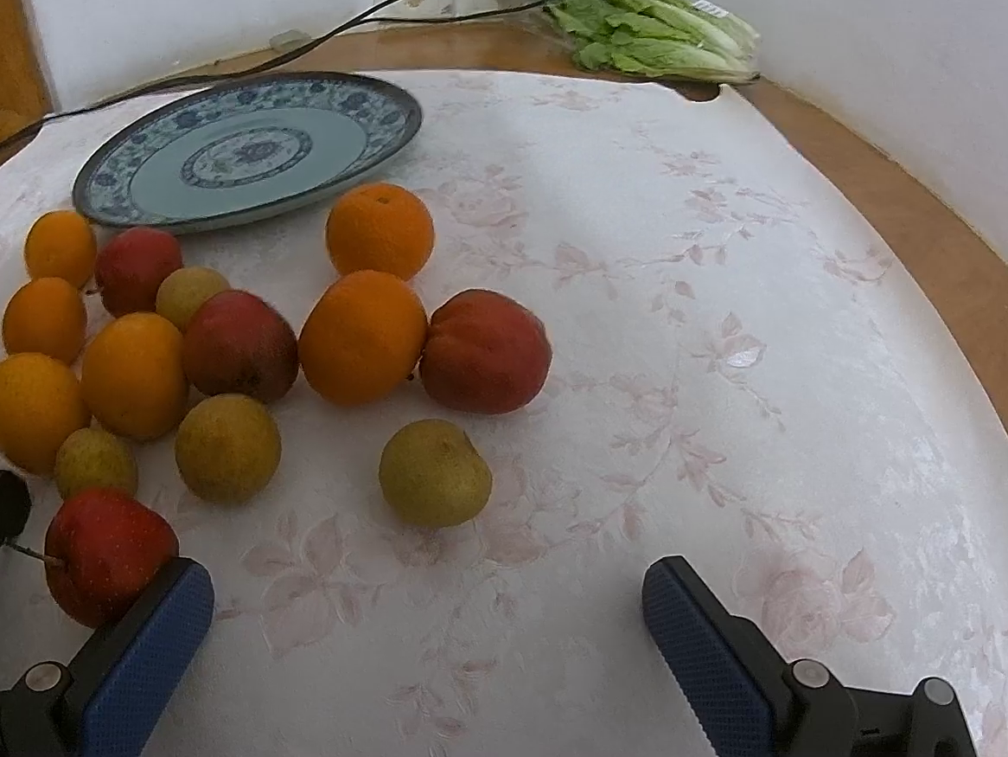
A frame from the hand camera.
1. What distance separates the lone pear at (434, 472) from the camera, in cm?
Roughly 11.2 centimeters.
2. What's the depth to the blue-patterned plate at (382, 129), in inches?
Roughly 9.3 inches.
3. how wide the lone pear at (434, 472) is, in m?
Roughly 0.023 meters.
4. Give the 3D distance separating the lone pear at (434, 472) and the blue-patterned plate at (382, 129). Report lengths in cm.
Roughly 19.9 centimeters.
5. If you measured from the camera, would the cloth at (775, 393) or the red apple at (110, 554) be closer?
The red apple.
